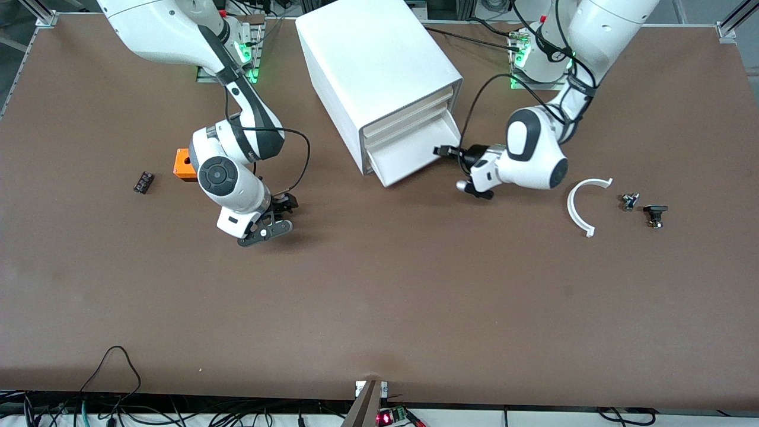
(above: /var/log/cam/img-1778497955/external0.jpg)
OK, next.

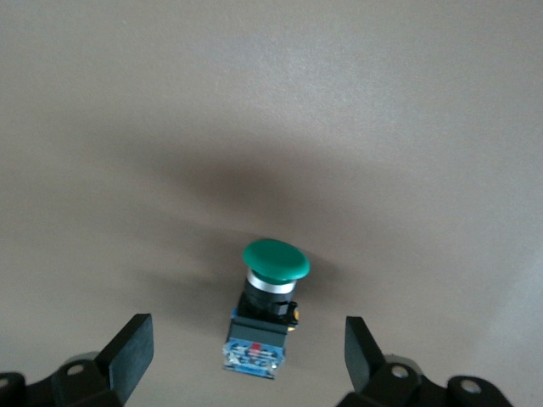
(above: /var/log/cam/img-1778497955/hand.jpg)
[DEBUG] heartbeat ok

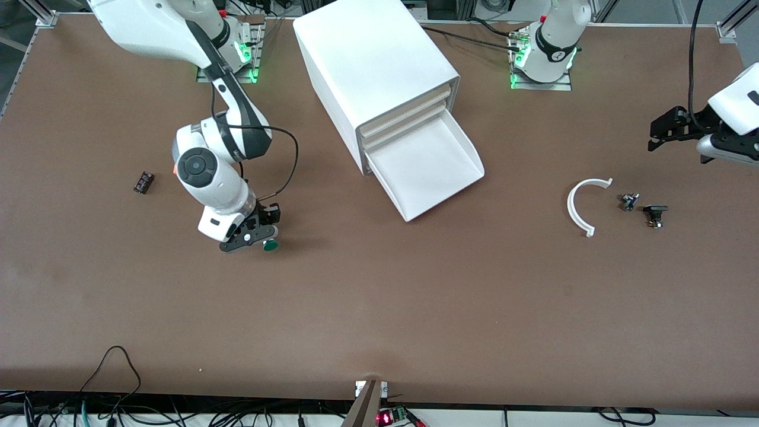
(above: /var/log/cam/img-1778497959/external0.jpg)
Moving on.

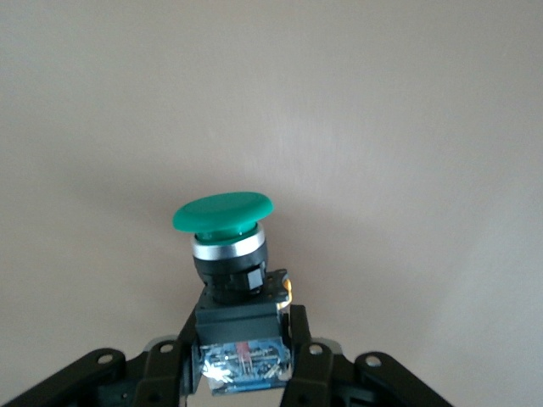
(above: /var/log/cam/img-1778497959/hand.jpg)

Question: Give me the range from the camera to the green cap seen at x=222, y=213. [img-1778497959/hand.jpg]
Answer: ~5.0 inches

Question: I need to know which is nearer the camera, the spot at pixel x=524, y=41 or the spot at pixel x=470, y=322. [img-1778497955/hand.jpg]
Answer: The spot at pixel x=524, y=41

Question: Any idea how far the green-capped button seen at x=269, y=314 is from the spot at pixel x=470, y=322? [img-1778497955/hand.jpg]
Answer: ~5.4 inches

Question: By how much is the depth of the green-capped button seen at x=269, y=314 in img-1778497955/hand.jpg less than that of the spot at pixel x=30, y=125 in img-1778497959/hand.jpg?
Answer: 2.2 inches

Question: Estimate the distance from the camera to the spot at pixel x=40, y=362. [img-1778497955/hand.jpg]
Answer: ~9.2 inches

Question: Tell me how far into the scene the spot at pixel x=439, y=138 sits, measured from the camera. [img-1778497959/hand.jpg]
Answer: ~9.6 inches

